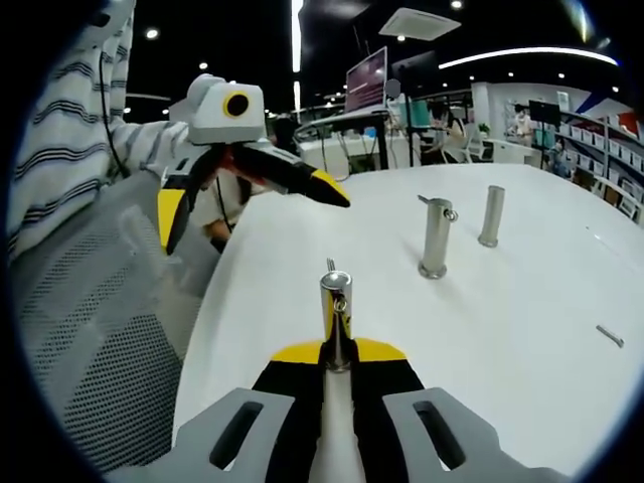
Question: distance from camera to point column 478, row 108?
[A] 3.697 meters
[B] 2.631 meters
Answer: A

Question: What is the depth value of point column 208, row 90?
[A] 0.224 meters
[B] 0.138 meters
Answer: B

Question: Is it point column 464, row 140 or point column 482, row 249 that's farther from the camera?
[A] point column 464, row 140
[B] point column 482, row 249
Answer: A

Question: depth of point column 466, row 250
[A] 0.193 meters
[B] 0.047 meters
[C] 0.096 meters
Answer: A

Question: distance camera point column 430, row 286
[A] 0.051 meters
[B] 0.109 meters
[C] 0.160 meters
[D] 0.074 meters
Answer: C

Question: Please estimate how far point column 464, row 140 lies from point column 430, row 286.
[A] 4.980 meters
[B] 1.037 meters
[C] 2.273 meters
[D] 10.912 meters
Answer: C

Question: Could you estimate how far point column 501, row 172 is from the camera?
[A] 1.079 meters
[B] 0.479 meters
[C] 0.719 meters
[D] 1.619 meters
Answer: B

